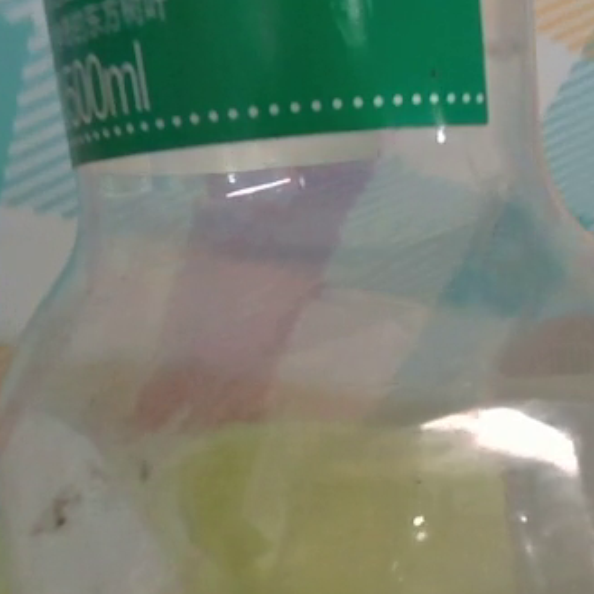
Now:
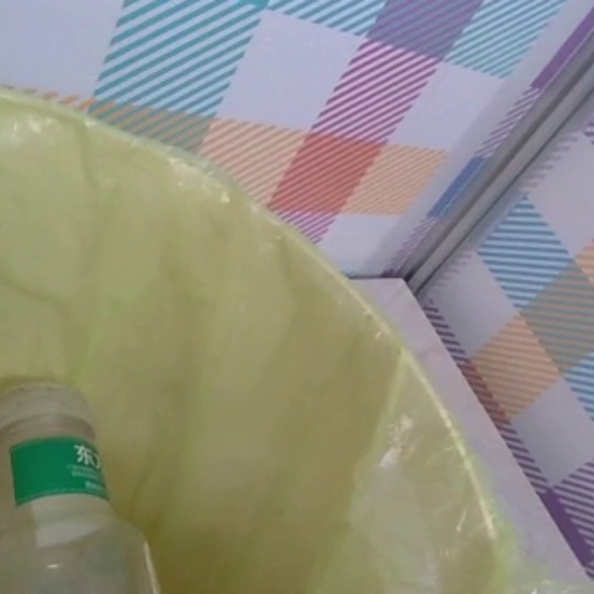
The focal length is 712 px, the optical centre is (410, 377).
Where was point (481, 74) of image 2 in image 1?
out of view
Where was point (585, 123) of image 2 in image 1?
out of view
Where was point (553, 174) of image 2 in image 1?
out of view
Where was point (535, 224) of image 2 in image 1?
out of view
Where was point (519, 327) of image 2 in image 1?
out of view
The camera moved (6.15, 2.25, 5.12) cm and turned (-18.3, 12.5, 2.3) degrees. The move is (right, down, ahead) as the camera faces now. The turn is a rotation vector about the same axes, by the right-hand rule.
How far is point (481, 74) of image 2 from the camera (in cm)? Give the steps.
Match in image 1: out of view, so can't triangulate
Estimated depth ≈ 61.8 cm
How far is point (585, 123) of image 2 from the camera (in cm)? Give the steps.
Match in image 1: out of view, so can't triangulate
Estimated depth ≈ 69.5 cm
